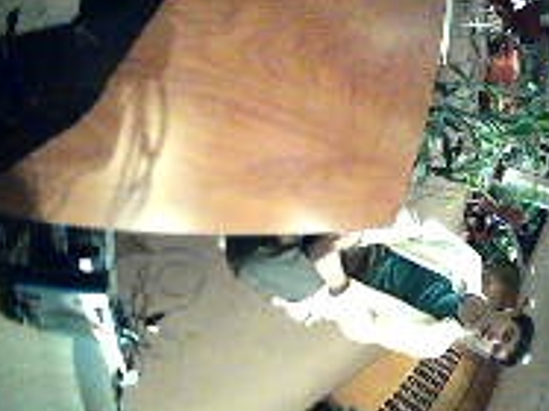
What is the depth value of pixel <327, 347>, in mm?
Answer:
Pixel <327, 347> sits about 2312 mm away.
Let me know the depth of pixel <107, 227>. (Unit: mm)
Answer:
Somewhere near 159 mm.
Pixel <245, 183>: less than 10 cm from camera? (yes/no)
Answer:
No.
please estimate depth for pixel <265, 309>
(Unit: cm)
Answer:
The camera is 150 cm from pixel <265, 309>.
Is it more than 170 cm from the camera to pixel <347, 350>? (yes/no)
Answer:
Yes.
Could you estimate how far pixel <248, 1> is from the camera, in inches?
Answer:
Pixel <248, 1> sits about 6 in away.
